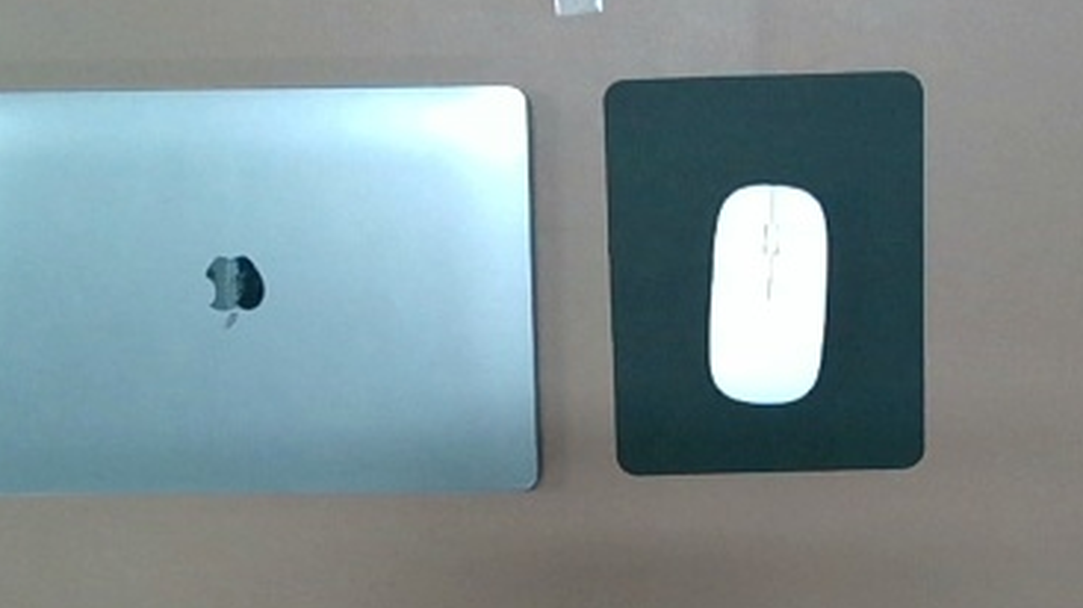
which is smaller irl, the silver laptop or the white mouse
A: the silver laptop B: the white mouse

B

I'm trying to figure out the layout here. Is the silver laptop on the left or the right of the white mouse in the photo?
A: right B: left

B

